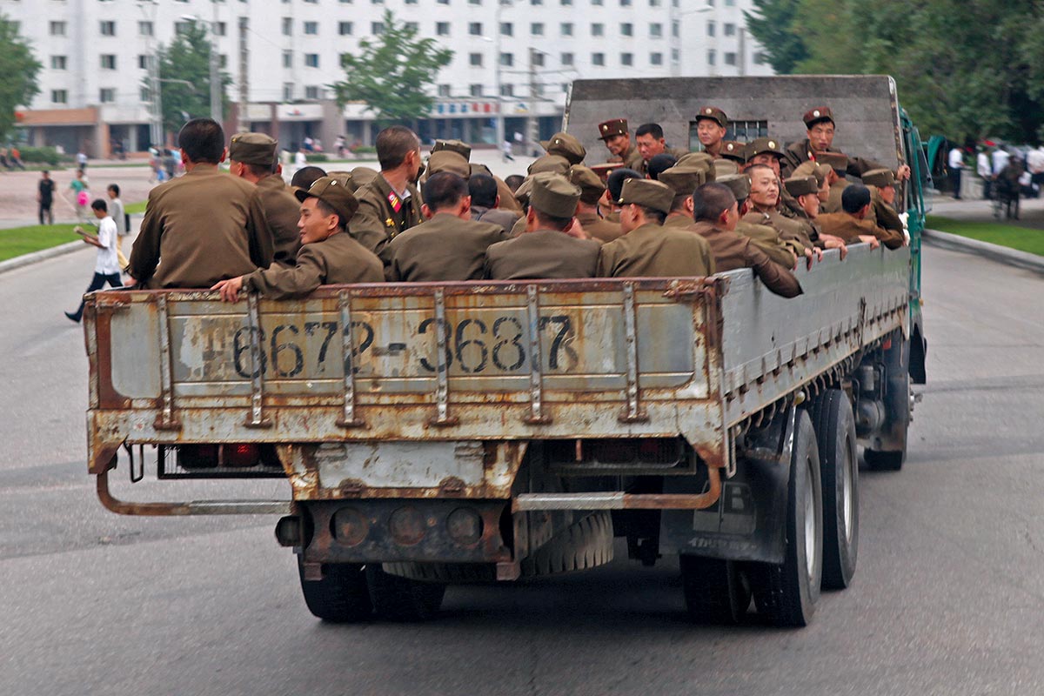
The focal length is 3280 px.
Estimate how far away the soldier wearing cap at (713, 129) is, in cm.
2348.4
